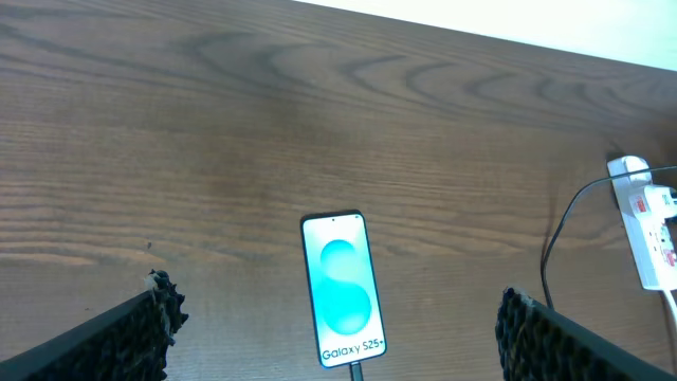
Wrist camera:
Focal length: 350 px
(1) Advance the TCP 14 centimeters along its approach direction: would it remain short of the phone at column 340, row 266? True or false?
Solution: true
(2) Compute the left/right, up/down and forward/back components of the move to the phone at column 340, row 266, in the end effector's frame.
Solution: left by 0.1 centimeters; down by 17.0 centimeters; forward by 23.4 centimeters
